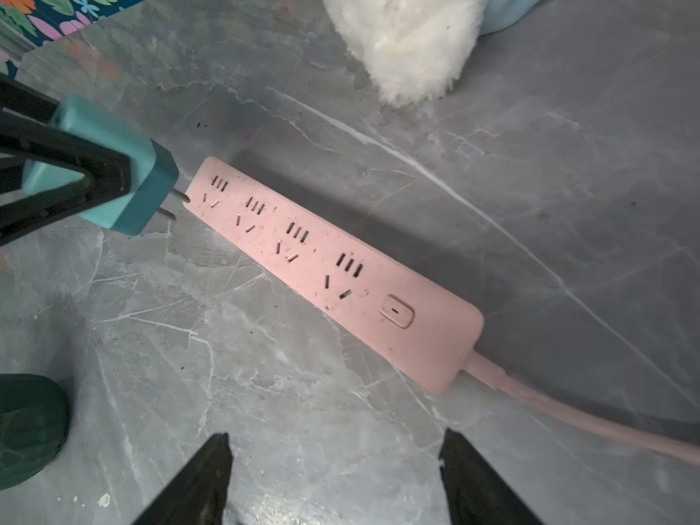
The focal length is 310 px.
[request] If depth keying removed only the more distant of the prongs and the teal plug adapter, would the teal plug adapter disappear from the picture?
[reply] no
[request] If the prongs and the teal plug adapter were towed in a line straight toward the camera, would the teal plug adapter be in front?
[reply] yes
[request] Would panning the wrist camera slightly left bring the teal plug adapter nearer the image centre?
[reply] yes
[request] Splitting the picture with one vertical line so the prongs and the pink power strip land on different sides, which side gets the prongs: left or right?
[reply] left
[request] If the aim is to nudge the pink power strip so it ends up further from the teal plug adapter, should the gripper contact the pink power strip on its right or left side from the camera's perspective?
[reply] left
